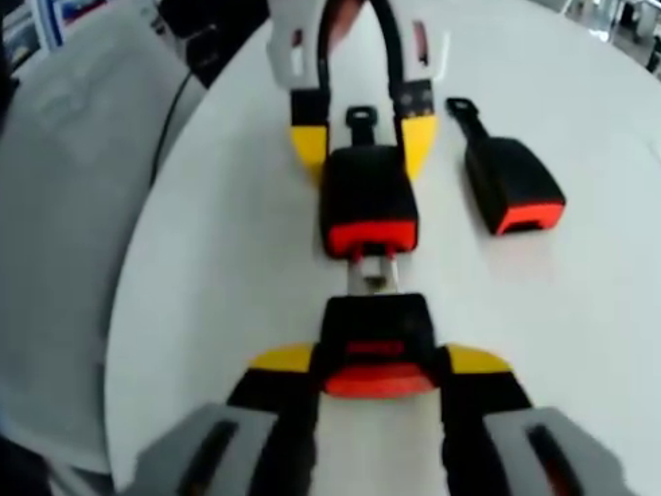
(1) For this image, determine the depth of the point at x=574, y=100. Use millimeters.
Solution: Roughly 232 millimeters.
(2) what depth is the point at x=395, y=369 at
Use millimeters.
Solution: 106 millimeters, roughly.
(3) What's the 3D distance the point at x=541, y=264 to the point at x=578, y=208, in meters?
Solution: Estimated: 0.07 meters.
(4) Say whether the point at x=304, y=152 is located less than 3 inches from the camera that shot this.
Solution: no
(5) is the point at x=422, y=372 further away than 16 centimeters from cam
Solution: no
